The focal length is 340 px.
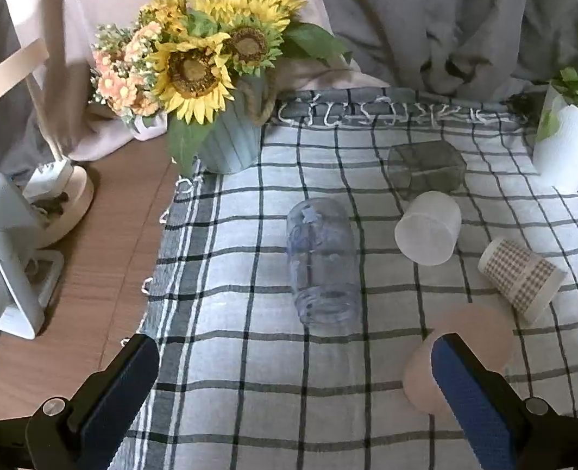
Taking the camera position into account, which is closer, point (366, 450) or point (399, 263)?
point (366, 450)

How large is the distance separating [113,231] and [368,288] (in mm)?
364

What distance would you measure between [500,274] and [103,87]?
1.503ft

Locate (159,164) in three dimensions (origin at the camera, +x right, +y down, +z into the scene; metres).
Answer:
(-0.222, -0.122, 0.536)

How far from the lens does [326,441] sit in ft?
0.825

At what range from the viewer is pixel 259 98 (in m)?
0.406

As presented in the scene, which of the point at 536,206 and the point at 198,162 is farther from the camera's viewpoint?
the point at 198,162

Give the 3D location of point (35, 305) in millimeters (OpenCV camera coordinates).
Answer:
(-319, 85, 322)

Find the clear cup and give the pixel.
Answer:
[324,267]

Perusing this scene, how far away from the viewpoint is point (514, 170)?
448mm

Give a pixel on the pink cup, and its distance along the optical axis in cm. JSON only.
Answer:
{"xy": [473, 335], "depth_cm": 19.9}

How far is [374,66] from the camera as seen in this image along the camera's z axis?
54.9cm

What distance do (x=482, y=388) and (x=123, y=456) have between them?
0.328 m

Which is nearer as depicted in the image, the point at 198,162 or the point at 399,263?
the point at 399,263

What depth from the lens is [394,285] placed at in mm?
346

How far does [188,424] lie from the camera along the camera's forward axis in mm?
268

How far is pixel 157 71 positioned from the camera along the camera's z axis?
0.922 ft

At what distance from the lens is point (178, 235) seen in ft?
1.369

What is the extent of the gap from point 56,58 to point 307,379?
2.192 feet
